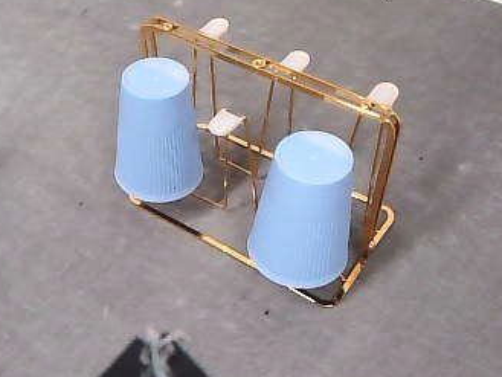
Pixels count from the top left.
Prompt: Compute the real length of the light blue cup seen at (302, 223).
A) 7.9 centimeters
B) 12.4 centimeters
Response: B

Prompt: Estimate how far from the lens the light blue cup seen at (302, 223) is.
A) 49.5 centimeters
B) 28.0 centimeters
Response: A

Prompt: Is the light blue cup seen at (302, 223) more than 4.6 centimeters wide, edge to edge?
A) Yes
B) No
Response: A

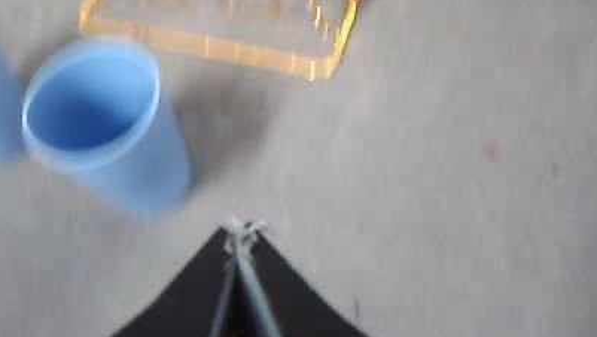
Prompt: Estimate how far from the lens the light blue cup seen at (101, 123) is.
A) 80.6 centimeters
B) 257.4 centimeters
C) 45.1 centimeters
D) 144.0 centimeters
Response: C

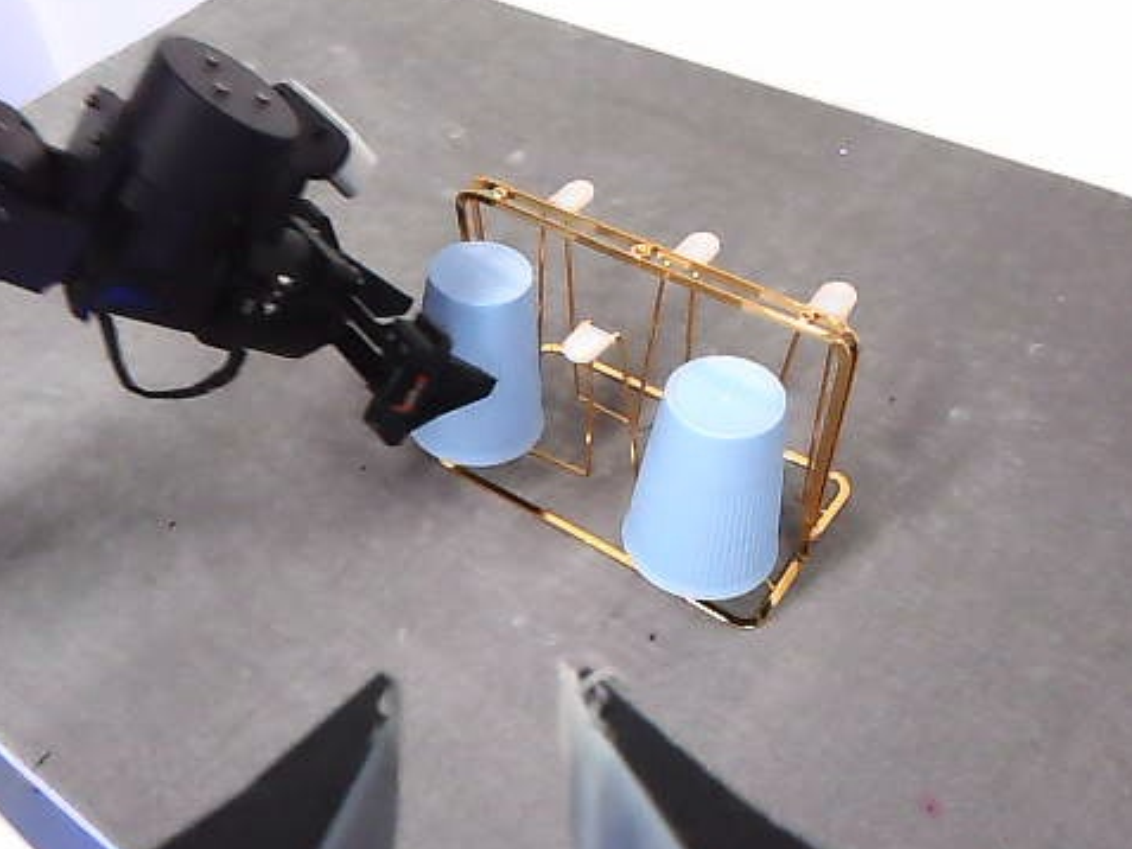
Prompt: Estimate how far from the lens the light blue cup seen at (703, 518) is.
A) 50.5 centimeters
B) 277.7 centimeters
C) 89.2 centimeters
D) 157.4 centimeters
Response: A

